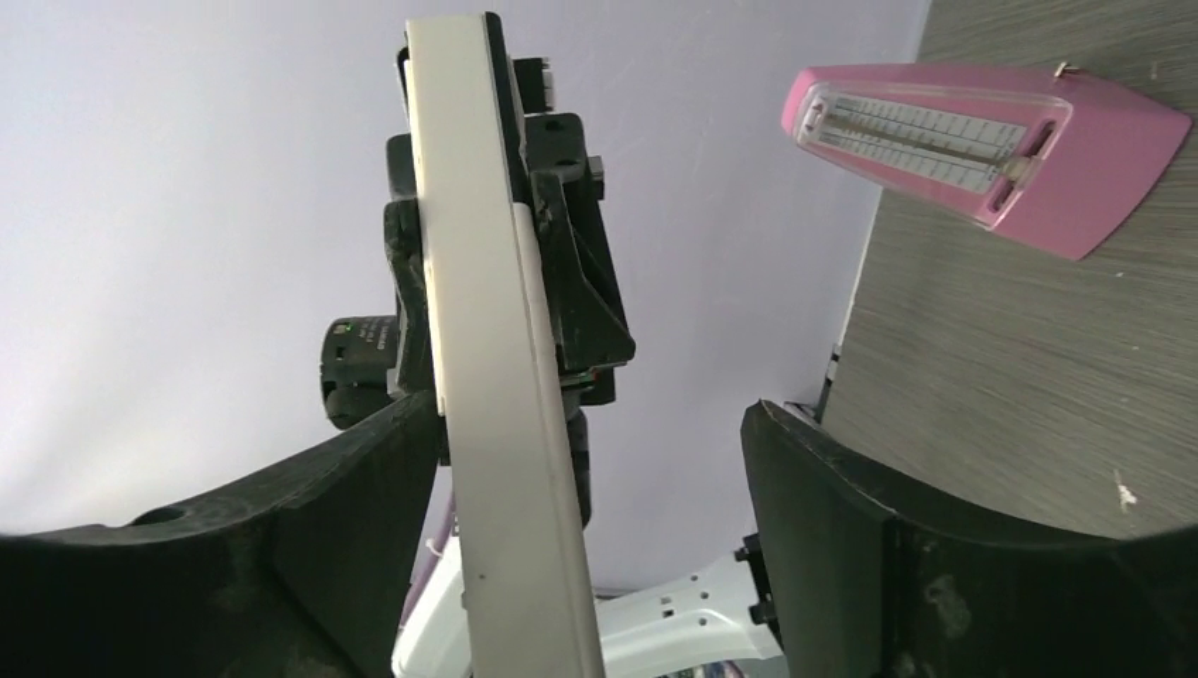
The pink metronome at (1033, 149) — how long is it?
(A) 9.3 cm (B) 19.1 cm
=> B
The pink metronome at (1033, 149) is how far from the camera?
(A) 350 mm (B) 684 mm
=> A
